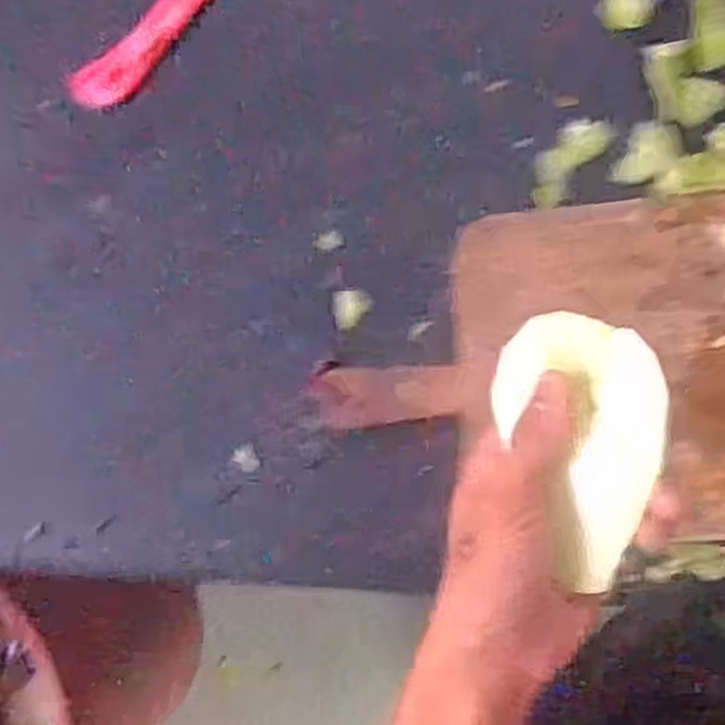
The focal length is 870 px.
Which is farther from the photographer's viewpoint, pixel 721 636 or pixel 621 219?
pixel 621 219

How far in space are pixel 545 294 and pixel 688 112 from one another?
16.3 centimetres

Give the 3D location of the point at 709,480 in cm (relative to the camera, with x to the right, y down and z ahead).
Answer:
(23.7, 8.1, 58.2)

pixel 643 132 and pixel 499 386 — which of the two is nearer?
pixel 499 386

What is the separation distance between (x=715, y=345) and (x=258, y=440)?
0.337 metres

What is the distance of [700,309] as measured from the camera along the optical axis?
588 mm

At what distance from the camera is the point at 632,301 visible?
60.0 cm

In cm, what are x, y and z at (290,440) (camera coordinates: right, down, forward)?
(-5.5, 6.0, 66.2)

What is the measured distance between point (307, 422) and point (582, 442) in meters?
0.336

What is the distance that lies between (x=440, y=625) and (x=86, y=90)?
513 millimetres

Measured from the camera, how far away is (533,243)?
2.016ft

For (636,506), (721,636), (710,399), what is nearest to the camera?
(636,506)

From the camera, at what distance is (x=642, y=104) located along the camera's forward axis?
0.644 metres

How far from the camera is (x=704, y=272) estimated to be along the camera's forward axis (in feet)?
1.941

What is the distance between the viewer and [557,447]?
0.347 metres

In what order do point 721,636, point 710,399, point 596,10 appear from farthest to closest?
point 596,10 → point 710,399 → point 721,636

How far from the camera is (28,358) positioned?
0.751m

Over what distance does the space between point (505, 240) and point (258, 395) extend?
0.725 ft

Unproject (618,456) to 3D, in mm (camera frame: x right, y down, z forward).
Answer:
(102, 38, 341)

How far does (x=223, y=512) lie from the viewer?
65.9cm

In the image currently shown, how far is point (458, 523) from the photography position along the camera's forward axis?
1.171ft

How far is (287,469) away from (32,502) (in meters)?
0.219

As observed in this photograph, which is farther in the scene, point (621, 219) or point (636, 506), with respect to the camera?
point (621, 219)
